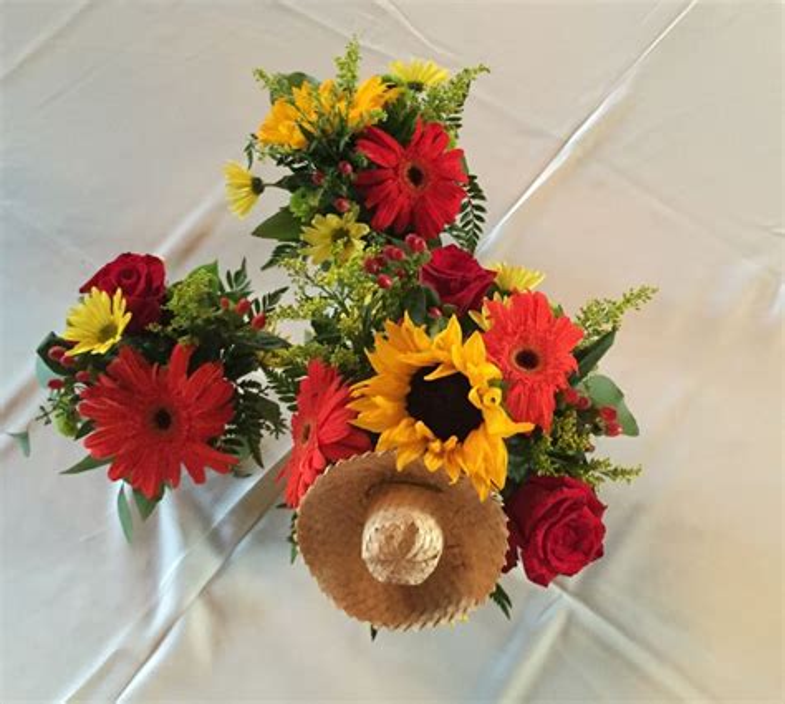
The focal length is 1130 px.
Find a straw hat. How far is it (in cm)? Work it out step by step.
Position in the image: (399, 542)
Opposite edges: (298, 514), (500, 570)
Apparent span = √((500 - 298)² + (570 - 514)²) = 210 px
Physical span ≈ 12.9 cm
Depth = focal length · physical span / apparent span = 1130 · 12.9 / 210 = 69.4 cm
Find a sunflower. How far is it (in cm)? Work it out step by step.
Position in the image: (438, 403)
Opposite edges: (376, 337), (505, 477)
Apparent span = √((505 - 376)² + (477 - 337)²) = 190 px
Physical span ≈ 11.4 cm
Depth = focal length · physical span / apparent span = 1130 · 11.4 / 190 = 67.8 cm
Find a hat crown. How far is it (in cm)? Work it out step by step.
Position in the image: (401, 535)
Opposite edges: (401, 583), (403, 484)
Apparent span = √((403 - 401)² + (583 - 484)²) = 99 px
Physical span ≈ 5.7 cm
Depth = focal length · physical span / apparent span = 1130 · 5.7 / 99 = 65.1 cm
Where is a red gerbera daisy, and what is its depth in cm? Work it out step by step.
Position in the image: (158, 419)
Opposite edges: (80, 413), (231, 418)
Apparent span = √((231 - 80)² + (418 - 413)²) = 151 px
Physical span ≈ 10.5 cm
Depth = focal length · physical span / apparent span = 1130 · 10.5 / 151 = 78.6 cm
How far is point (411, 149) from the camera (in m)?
0.873
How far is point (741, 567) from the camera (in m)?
0.886
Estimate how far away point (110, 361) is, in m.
0.800
